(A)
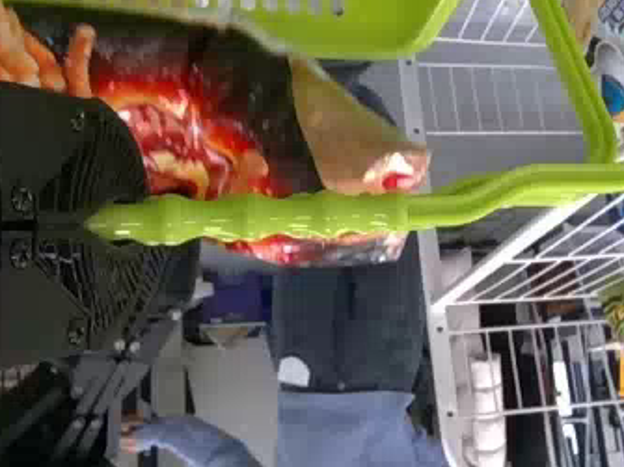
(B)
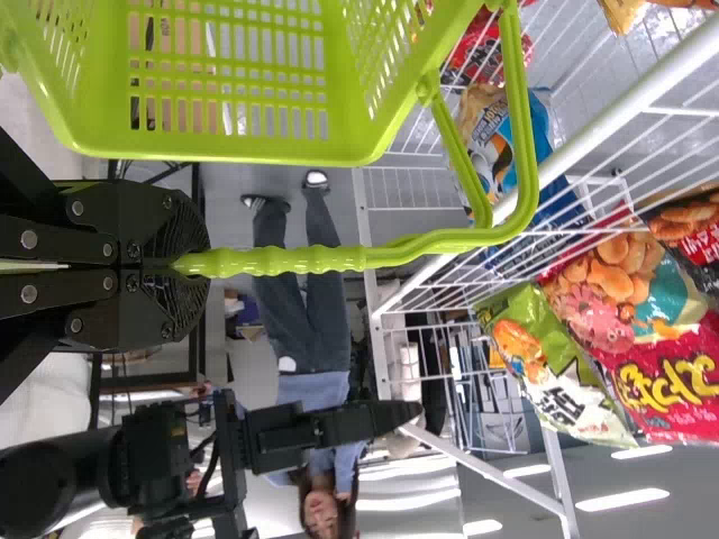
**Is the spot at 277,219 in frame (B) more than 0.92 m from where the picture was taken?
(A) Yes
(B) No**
(A) Yes

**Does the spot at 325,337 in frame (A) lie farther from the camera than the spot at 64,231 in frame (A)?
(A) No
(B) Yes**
(B) Yes

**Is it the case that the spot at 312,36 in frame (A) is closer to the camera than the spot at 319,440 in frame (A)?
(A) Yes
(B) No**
(A) Yes

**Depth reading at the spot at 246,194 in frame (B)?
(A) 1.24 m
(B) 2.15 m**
(B) 2.15 m

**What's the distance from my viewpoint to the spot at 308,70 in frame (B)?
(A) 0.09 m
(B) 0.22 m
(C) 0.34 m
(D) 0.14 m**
(C) 0.34 m

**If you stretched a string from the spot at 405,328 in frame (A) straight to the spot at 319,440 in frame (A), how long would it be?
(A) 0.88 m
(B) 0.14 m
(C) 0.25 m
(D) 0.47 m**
(C) 0.25 m

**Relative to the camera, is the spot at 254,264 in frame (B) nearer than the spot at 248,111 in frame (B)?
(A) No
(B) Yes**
(B) Yes

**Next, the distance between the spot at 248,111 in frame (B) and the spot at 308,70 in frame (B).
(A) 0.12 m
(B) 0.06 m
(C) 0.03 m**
(B) 0.06 m

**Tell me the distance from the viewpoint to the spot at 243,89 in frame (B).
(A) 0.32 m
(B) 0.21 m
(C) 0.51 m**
(A) 0.32 m

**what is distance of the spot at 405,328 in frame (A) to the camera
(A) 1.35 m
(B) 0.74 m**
(A) 1.35 m

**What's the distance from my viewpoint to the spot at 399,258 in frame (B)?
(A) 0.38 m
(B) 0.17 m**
(B) 0.17 m

